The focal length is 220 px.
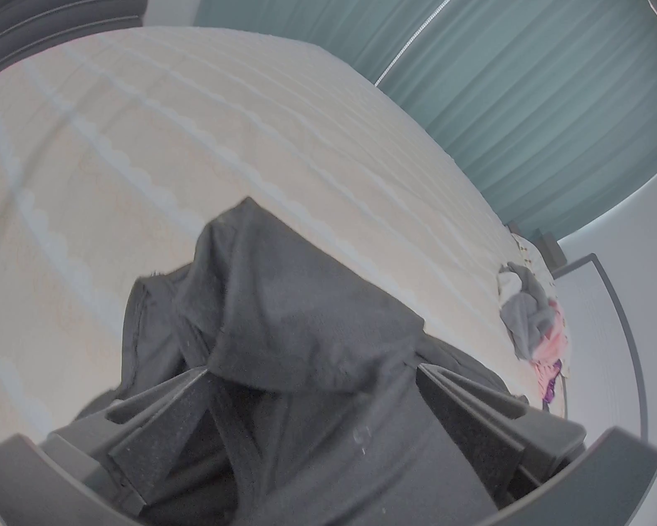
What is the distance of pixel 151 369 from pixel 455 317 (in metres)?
0.32

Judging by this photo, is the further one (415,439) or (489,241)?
(489,241)

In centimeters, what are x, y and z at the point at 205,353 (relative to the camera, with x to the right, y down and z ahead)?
(-6.2, 4.6, 9.5)

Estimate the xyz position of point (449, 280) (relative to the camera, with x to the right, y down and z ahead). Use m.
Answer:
(0.179, 0.025, 0.296)

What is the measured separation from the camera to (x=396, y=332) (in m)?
0.17

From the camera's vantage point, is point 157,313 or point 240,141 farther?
point 240,141

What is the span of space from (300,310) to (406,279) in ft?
0.47

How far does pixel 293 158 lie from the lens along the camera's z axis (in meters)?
0.23

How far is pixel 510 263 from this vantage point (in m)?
0.50

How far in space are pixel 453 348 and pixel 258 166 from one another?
275 millimetres

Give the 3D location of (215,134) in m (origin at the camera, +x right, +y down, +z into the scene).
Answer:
(-0.112, -0.129, 0.179)

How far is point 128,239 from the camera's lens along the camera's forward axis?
103 millimetres

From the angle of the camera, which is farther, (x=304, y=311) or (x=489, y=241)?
(x=489, y=241)

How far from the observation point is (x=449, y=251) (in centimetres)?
34.2

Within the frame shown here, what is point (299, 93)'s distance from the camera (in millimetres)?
329

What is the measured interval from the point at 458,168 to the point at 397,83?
0.66 m

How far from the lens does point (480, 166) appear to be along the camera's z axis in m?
1.17

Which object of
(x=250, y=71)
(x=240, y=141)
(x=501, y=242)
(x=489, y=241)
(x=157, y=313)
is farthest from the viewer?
(x=501, y=242)

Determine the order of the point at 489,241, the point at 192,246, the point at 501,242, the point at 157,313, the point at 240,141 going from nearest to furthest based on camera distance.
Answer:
1. the point at 157,313
2. the point at 192,246
3. the point at 240,141
4. the point at 489,241
5. the point at 501,242

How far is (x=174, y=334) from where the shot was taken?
9.3cm

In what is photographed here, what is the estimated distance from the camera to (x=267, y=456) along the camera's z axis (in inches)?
3.65

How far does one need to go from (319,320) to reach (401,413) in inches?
4.00

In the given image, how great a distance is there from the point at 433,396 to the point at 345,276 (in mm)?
107
